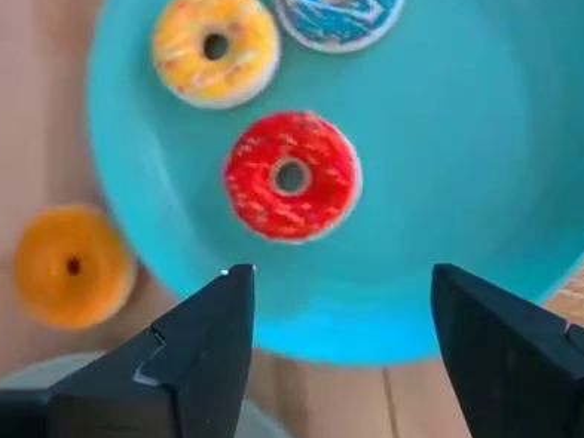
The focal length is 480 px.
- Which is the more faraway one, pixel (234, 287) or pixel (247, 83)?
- The more distant is pixel (247, 83).
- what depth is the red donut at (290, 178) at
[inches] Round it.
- Roughly 7 inches from the viewpoint.
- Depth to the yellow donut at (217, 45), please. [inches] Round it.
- Its depth is about 7 inches.
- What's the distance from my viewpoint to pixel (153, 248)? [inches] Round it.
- Approximately 7 inches.
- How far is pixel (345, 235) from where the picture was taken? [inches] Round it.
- Approximately 8 inches.
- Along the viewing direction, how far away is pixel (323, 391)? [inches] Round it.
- 8 inches or so.
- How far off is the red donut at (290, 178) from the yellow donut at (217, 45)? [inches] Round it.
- Straight line: 2 inches.
